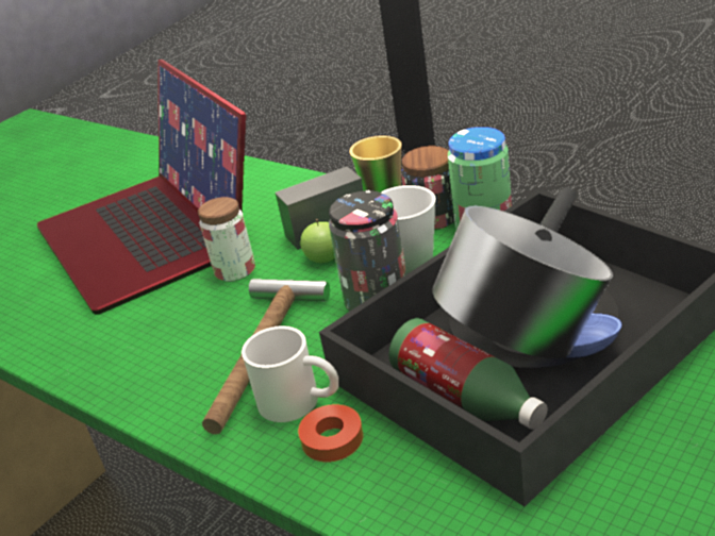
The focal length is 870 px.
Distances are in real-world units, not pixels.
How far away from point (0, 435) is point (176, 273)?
0.89 m

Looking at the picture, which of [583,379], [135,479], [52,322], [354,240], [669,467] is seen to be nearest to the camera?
[669,467]

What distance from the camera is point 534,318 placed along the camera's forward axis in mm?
868

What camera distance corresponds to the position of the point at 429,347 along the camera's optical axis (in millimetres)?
971

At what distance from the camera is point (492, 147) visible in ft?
3.86

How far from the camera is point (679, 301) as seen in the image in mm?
1072

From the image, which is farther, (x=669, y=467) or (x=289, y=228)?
(x=289, y=228)

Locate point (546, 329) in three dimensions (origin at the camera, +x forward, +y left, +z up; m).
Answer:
(0.875, -0.190, -0.061)

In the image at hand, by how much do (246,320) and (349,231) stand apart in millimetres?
215

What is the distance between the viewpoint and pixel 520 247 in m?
1.01

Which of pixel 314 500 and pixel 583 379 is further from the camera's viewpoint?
pixel 583 379

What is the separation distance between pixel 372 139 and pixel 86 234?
1.616 feet

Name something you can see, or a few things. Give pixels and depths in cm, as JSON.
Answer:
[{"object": "jar", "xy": [479, 170], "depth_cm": 118.7}, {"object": "bottle", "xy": [463, 374], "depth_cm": 93.1}, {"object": "cup", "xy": [379, 168], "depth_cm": 132.7}, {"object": "block", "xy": [313, 201], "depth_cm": 129.2}]

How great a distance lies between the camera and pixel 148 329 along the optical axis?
120.5 cm

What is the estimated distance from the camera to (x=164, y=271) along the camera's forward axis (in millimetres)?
1302

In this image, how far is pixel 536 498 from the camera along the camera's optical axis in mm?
857

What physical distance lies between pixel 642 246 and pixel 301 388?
46.9cm

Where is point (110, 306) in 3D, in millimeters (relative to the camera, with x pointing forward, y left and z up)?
(1255, 353, -55)
